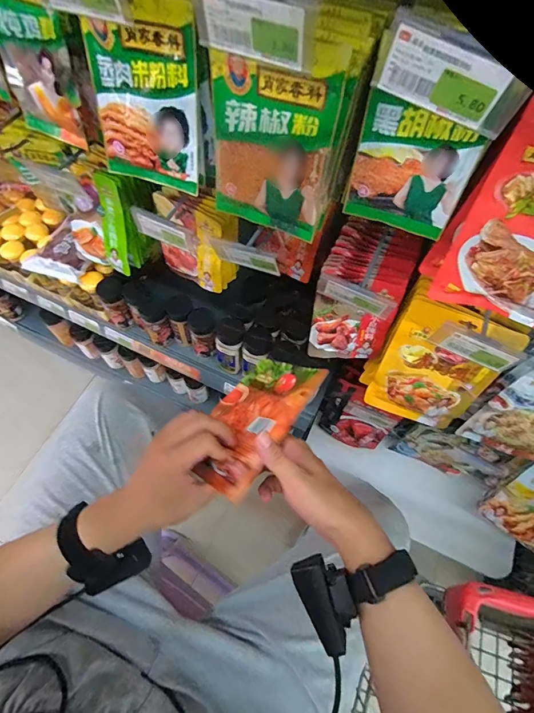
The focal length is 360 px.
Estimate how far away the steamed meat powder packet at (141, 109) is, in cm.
42.3
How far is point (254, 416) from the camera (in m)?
0.417
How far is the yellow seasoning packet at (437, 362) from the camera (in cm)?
56.0
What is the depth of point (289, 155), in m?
0.393
